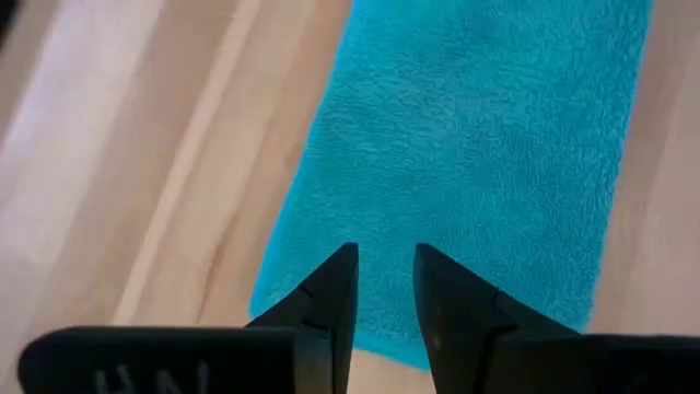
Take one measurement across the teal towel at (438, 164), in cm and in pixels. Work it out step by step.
Physical size ≈ 14.5 cm
Opposite edges: (309, 139), (612, 199)
Size in the image = √((612 − 309)² + (199 − 139)²) = 309 px
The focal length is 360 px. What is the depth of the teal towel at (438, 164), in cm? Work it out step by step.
Depth = focal length × physical size / size in the image = 360 × 14.5 / 309 = 16.9 cm
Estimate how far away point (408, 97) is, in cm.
17.8
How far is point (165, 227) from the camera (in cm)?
18.7
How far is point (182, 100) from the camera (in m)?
0.20
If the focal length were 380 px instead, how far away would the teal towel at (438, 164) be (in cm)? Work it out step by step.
Depth = focal length × physical size / size in the image = 380 × 14.5 / 309 = 17.8 cm
